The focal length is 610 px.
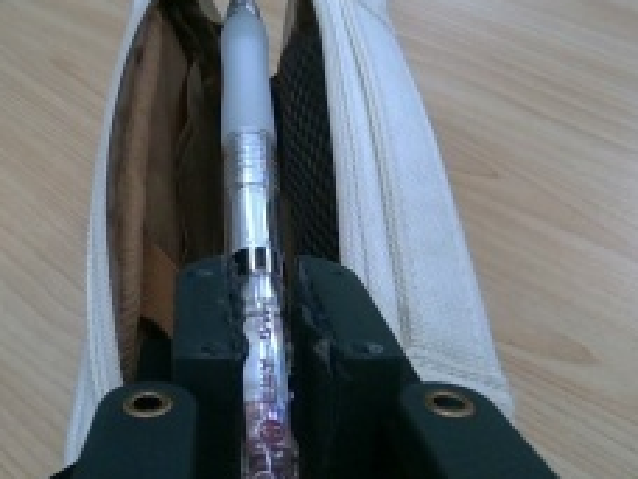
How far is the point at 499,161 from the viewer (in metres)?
0.293

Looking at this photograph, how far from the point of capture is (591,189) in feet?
0.933

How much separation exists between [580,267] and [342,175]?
0.525 ft

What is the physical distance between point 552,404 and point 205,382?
7.04 inches

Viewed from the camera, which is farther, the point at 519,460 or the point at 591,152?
the point at 591,152

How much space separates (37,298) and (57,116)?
115mm

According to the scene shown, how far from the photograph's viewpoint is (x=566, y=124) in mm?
310

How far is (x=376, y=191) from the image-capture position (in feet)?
0.445

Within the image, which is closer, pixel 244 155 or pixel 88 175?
pixel 244 155

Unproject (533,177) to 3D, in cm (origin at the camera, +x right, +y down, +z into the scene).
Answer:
(9.1, -2.6, 28.7)

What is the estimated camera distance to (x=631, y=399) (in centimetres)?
22.4

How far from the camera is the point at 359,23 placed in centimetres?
16.1

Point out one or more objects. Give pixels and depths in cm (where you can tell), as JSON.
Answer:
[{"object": "wooden table", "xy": [631, 163], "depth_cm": 29.5}, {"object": "white pencil case", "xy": [404, 217], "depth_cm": 13.2}, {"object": "clear-barrelled pen", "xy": [256, 217]}]

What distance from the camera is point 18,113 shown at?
306mm

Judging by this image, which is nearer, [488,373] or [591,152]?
[488,373]

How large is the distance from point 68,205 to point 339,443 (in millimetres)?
228

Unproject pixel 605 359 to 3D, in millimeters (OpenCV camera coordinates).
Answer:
(99, 43, 233)

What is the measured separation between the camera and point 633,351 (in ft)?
0.773
